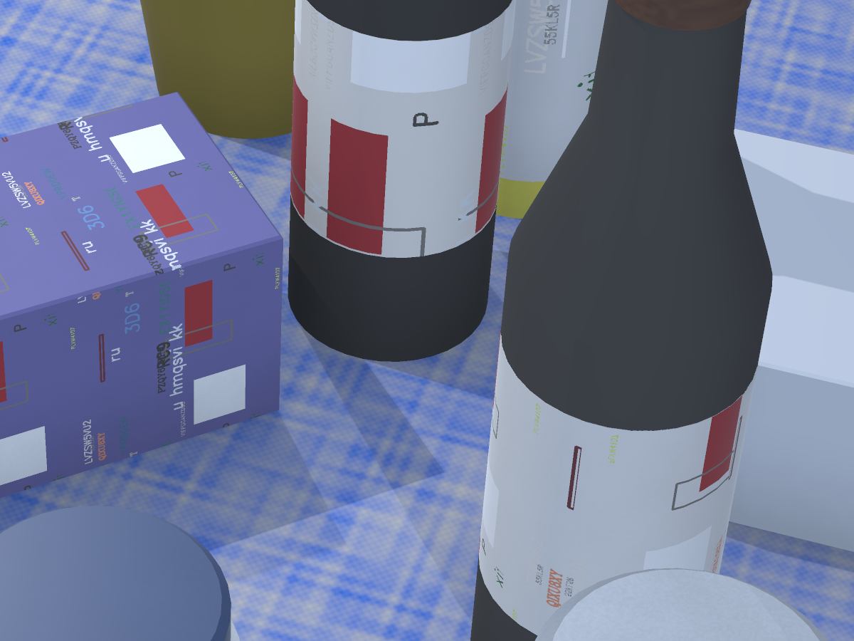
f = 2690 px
the point at (394, 227) z distance from camera	75 centimeters
greater camera distance (the point at (556, 337), the point at (14, 283))	the point at (14, 283)
depth to the point at (785, 327)	71 centimeters
farther one between the point at (501, 545) and the point at (57, 127)	the point at (57, 127)
